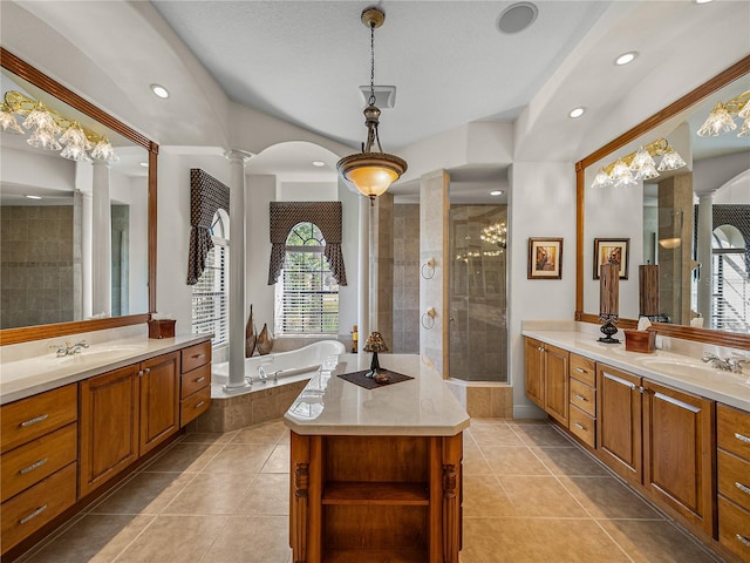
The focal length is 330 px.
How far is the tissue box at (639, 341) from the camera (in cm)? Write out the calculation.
Opposite edges: (624, 341), (655, 341)
Real size ≈ 22.3 cm
Size in pixels = 655 - 624 = 31 px
Depth = focal length × real size / size in pixels = 330 × 22.3 / 31 = 237.4 cm
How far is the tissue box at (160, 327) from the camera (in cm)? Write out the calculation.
Opposite edges: (148, 328), (175, 328)
Real size ≈ 22.9 cm
Size in pixels = 175 - 148 = 27 px
Depth = focal length × real size / size in pixels = 330 × 22.9 / 27 = 279.9 cm
